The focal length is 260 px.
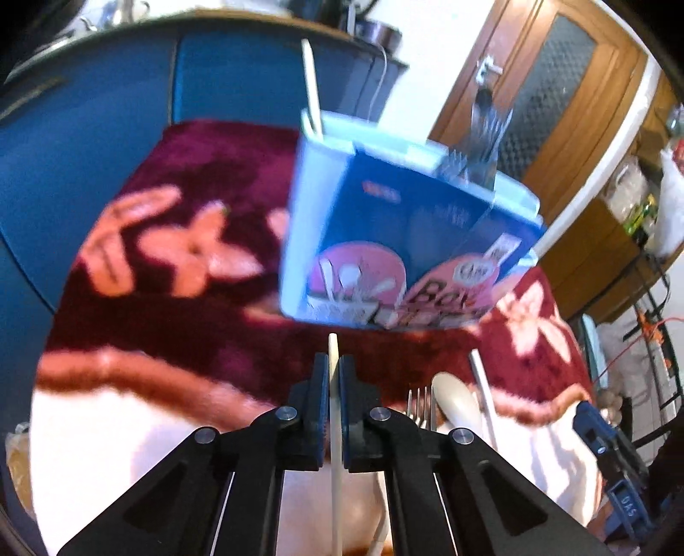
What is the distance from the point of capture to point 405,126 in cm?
123.1

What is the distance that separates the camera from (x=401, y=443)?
0.064m

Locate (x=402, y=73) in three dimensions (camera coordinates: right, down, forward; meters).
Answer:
(0.356, -1.174, 1.020)

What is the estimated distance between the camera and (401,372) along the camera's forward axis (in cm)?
16.6

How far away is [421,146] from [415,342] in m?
0.136

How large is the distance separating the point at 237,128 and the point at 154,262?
0.851 ft

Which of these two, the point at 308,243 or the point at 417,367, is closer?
the point at 308,243

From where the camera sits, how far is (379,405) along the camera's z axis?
0.286 feet

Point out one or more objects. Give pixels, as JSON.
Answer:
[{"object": "pale chopstick", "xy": [336, 448]}]

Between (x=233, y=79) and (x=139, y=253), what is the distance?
0.487m

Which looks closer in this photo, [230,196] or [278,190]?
[230,196]

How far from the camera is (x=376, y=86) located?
944mm

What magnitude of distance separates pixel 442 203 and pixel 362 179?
0.118 feet

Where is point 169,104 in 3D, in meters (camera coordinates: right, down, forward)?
(-0.305, -0.345, 0.319)

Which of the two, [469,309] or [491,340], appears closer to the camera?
[469,309]

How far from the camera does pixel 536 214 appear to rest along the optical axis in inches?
6.65

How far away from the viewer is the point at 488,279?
0.486 feet

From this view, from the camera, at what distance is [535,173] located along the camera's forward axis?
1.004 meters
